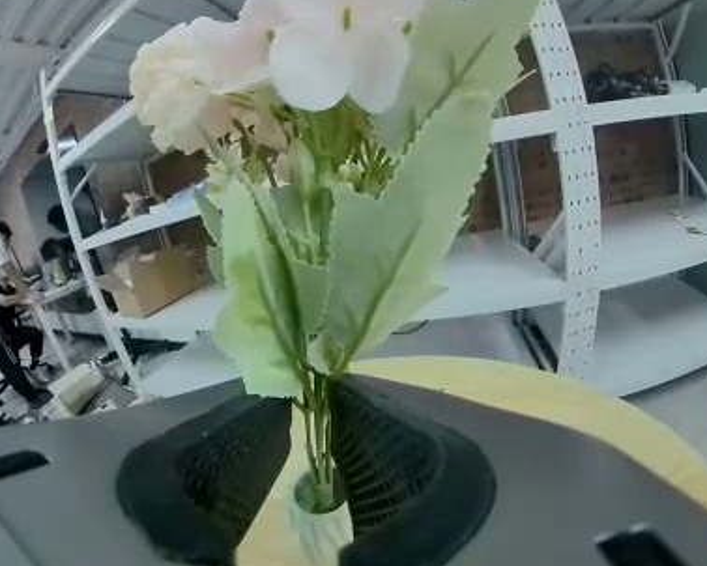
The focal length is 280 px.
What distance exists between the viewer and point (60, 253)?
148.5cm

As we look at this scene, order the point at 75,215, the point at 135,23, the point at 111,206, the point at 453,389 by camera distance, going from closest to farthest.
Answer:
1. the point at 453,389
2. the point at 135,23
3. the point at 75,215
4. the point at 111,206

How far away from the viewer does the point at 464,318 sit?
4.670ft

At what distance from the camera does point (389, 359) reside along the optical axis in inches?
16.57

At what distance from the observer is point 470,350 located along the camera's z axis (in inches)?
47.81

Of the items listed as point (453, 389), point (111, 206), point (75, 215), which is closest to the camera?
point (453, 389)

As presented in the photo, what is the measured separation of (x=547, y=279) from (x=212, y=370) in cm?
145.1

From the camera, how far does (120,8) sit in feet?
1.72

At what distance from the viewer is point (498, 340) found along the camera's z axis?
1.21 meters

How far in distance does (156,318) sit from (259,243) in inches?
50.73

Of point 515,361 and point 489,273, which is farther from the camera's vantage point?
point 515,361

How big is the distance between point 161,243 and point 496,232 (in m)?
1.95

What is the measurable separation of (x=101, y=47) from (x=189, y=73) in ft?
4.78

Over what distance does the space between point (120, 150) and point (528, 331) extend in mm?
2176

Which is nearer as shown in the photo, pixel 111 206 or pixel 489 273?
pixel 489 273

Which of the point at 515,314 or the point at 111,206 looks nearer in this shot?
the point at 515,314

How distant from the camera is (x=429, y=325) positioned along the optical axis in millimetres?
1451

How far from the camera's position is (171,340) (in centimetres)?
185.0

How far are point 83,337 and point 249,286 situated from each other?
3.60 meters

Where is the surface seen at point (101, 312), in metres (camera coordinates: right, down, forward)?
(-1.296, 0.204, 1.153)

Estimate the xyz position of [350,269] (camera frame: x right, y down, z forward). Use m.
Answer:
(-0.001, -0.004, 0.086)

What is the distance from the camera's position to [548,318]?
1.22 metres

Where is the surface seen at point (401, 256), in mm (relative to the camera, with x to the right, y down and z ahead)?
(15, -8, 86)
